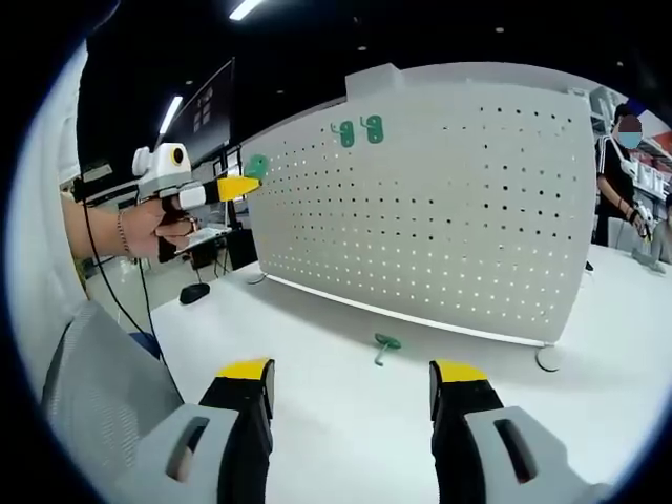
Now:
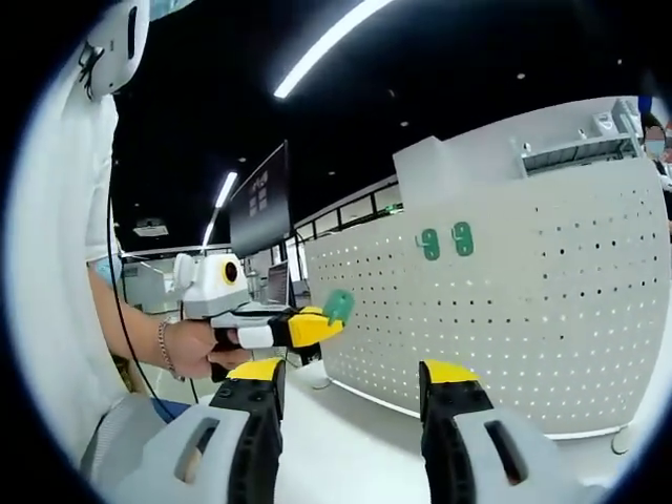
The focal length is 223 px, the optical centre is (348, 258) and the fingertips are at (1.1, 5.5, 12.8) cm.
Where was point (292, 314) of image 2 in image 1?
[220, 180]
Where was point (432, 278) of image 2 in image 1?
[347, 163]
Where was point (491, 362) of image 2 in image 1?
[415, 258]
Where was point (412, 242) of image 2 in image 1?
[331, 132]
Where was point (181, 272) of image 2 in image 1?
[139, 162]
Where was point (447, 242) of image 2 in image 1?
[361, 131]
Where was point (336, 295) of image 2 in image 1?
[254, 160]
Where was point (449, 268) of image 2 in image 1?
[362, 154]
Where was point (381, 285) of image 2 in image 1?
[304, 171]
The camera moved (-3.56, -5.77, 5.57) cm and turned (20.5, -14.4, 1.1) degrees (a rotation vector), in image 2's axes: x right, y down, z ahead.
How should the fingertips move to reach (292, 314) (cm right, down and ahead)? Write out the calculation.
Same point in image 1: (220, 180)
Lens distortion: too large to triangulate
Estimated depth ~ 21.0 cm
Right of the camera ~ -5.5 cm
Down from the camera ~ 5.6 cm
From the fingertips = (right, down, depth) - fingertips = (-5.5, 5.6, 21.0) - (1.1, 5.5, 12.8) = (-6.6, 0.1, 8.2) cm
Between the fingers? no
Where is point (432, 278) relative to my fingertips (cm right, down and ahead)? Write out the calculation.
Same point in image 1: (347, 163)
Lens distortion: too large to triangulate
Estimated depth ~ 30.3 cm
Right of the camera ~ 12.0 cm
Down from the camera ~ 2.9 cm
From the fingertips = (right, down, depth) - fingertips = (12.0, 2.9, 30.3) - (1.1, 5.5, 12.8) = (10.9, -2.6, 17.5) cm
Between the fingers? no
